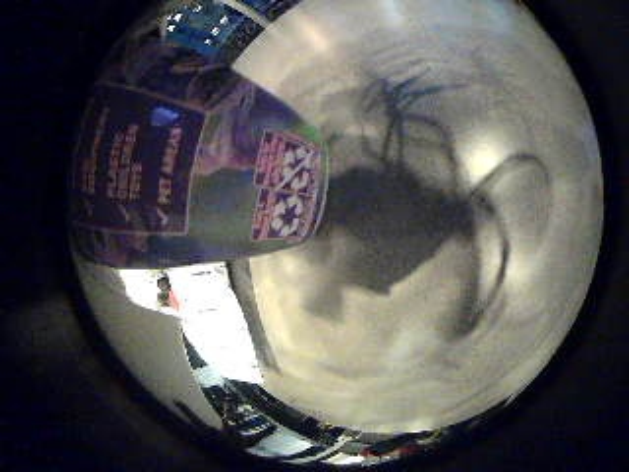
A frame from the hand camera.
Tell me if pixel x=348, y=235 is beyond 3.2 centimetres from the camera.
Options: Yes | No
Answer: Yes
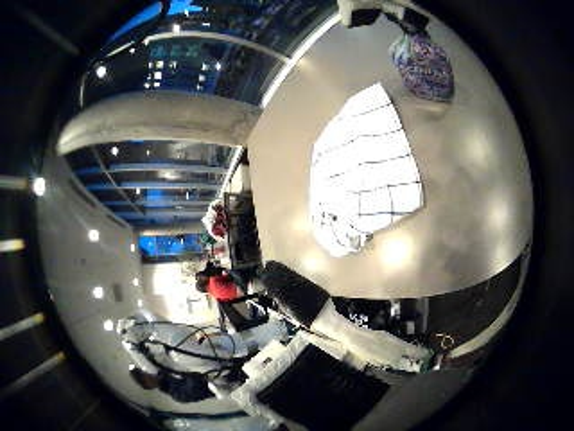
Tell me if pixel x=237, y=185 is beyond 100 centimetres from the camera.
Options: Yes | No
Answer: Yes
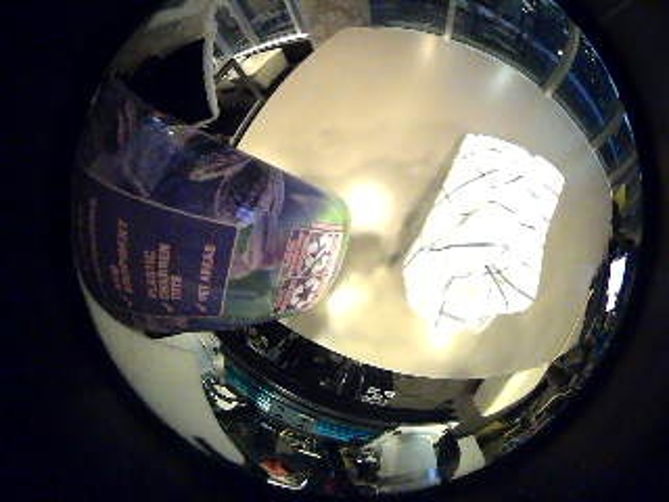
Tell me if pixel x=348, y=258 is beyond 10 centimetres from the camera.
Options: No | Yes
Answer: Yes
